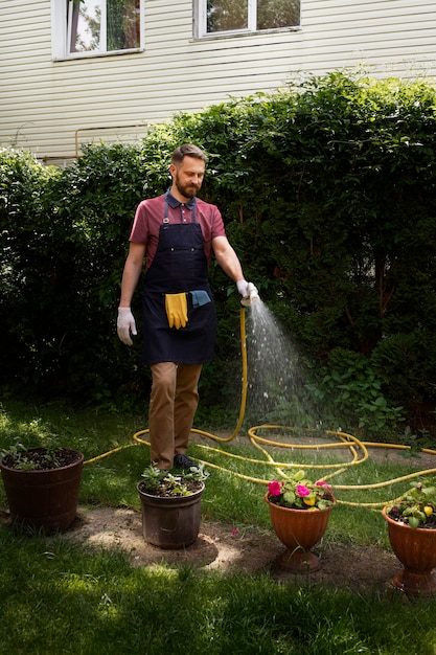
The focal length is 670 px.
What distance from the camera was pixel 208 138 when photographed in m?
5.28

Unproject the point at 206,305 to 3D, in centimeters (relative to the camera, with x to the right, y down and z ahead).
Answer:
(-7, -14, 415)

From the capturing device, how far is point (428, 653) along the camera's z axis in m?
2.37

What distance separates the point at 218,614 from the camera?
257 cm

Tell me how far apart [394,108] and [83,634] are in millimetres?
4053

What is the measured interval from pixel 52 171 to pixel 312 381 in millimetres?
2987

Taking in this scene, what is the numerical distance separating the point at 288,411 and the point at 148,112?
21.8 feet

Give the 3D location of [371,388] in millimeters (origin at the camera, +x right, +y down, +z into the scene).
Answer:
(1197, 476, 5211)

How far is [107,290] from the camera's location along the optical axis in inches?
223

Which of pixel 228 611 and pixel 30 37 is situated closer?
pixel 228 611

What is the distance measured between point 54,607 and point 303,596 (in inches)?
38.7

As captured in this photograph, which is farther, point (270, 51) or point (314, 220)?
point (270, 51)

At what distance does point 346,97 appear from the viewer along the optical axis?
5.01 meters

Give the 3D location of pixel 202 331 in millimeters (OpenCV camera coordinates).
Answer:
(-97, 23, 4145)

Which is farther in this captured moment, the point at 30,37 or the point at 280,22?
the point at 30,37

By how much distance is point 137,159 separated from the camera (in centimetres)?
547

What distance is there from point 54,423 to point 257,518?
247cm

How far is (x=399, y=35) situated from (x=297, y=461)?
6.41 meters

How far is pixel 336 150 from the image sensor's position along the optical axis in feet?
16.5

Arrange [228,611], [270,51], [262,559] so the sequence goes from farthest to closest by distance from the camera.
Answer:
[270,51] → [262,559] → [228,611]

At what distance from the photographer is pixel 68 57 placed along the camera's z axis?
11.1m

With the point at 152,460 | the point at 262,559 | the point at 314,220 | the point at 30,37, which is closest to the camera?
the point at 262,559

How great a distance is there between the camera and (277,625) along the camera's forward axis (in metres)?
2.51
